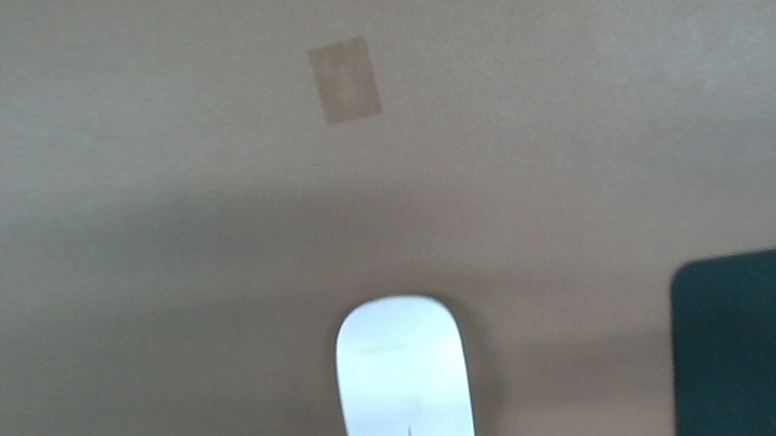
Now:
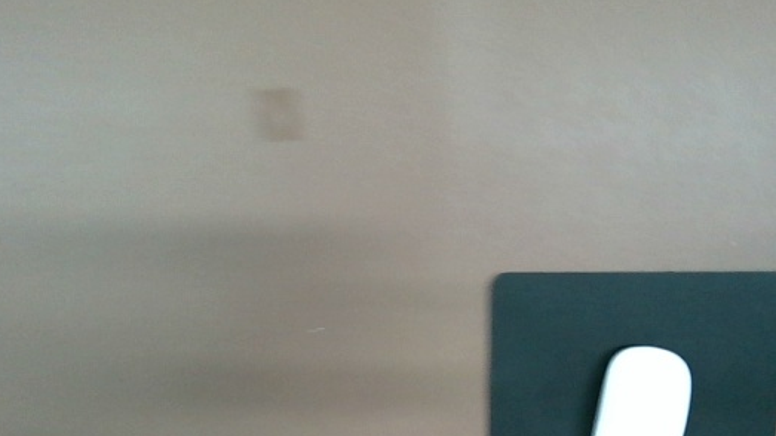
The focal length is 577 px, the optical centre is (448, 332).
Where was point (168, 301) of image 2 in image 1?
[229, 368]
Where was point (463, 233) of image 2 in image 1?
[628, 215]
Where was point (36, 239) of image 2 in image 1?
[43, 311]
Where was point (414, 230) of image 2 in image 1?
[557, 221]
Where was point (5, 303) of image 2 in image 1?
[21, 399]
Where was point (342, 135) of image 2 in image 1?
[438, 98]
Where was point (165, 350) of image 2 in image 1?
[235, 431]
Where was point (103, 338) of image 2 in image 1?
[153, 427]
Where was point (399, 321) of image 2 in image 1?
[546, 350]
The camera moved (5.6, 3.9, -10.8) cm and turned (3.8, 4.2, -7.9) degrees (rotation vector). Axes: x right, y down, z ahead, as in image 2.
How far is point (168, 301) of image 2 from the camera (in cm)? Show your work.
Match in image 1: (229, 368)
Lens distortion: small
Corrected for the turn = (229, 368) rotated by (-3.8, -4.2, 7.9) degrees = (172, 374)
Parallax in y = 374 − 301 = 73 px
Pixels from centre = 374 − 332 = 42 px
Depth = (focal length × move down − pixels from centre × move ahead) ÷ parallax = (577 × 3.9 − 42 × (-10.8)) ÷ 73 = (2250.3 − (-453.6)) ÷ 73 = 2703.9 ÷ 73 = 37.0 cm
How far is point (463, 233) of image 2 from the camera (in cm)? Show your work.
Match in image 1: (628, 215)
Lens distortion: small
Corrected for the turn = (628, 215) rotated by (-3.8, -4.2, 7.9) degrees = (592, 278)
Parallax in x = 592 − 463 = 129 px
Pixels from centre = 592 − 448 = 144 px
Depth = (focal length × move right − pixels from centre × move ahead) ÷ parallax = (577 × 5.6 − 144 × (-10.8)) ÷ 129 = (3231.2 − (-1555.2)) ÷ 129 = 4786.4 ÷ 129 = 37.1 cm
